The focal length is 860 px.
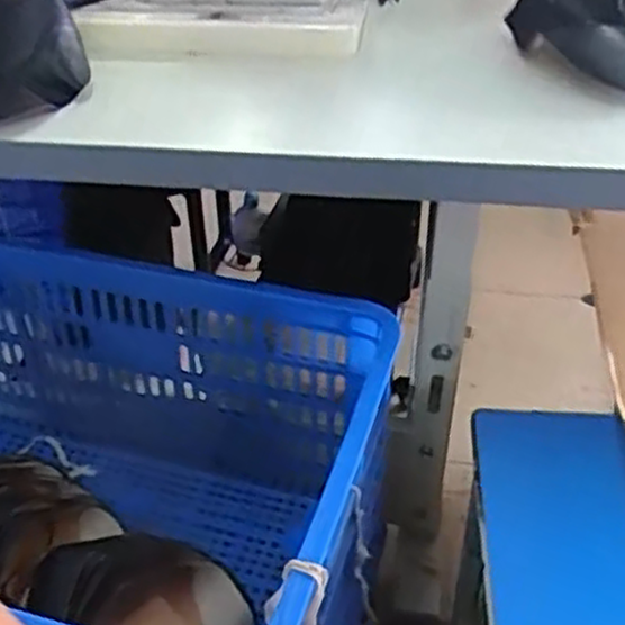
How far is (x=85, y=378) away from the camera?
3.282ft

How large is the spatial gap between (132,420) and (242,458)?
146 millimetres

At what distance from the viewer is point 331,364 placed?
2.823 feet

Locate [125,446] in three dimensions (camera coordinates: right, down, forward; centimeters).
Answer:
(-23.2, 16.6, 104.8)

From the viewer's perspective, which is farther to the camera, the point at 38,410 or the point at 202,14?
the point at 38,410

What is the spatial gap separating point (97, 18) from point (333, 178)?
34.2cm

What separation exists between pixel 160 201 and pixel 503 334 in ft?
2.767

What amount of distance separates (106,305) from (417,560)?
52.1cm

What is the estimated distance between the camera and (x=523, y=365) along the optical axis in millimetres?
1796

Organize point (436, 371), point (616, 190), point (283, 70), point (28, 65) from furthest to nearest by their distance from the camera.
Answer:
point (436, 371) > point (283, 70) > point (28, 65) > point (616, 190)

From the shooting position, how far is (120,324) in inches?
36.00

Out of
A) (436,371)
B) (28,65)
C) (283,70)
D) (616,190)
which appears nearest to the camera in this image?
(616,190)

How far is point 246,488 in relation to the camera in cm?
100.3

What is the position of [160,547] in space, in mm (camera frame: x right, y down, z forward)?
(-154, 239, 853)

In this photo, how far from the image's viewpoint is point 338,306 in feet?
2.695

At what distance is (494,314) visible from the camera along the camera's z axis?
1795mm

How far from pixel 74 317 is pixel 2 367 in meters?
0.177

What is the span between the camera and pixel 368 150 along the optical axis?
0.707 m

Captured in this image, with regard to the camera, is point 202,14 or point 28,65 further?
point 202,14

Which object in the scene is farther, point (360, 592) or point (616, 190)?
point (360, 592)

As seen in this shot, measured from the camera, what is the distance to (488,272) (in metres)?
1.760

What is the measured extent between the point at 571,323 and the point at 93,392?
40.45 inches

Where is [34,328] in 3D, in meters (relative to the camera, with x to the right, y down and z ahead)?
(-0.316, 0.019, 0.966)
